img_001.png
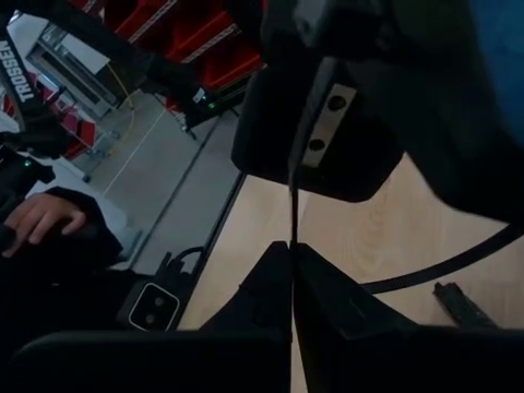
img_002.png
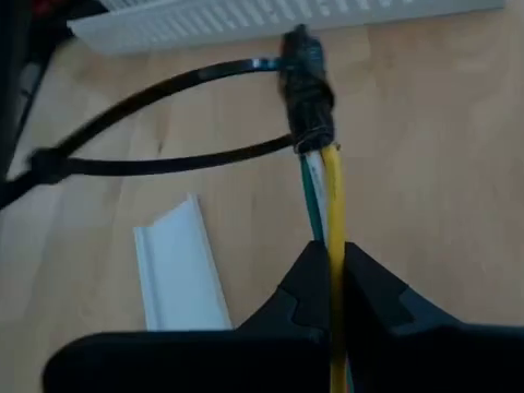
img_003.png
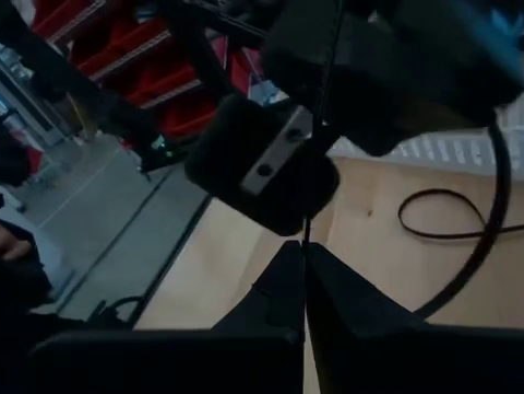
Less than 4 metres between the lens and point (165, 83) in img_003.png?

yes

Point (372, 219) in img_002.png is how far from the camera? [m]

It's roughly 0.18 metres from the lens.

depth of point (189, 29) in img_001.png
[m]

The camera is 2.29 metres from point (189, 29) in img_001.png.

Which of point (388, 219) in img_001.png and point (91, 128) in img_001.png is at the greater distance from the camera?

Looks like point (91, 128) in img_001.png.

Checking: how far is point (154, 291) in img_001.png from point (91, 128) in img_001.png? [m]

I get 4.04 metres.

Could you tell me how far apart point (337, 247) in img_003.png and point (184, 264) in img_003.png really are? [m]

0.20 metres or so.

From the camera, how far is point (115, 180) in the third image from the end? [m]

3.48 metres, roughly.

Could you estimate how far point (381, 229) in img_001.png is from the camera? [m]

Maybe 0.28 metres.

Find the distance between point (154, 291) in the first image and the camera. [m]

0.35 metres.

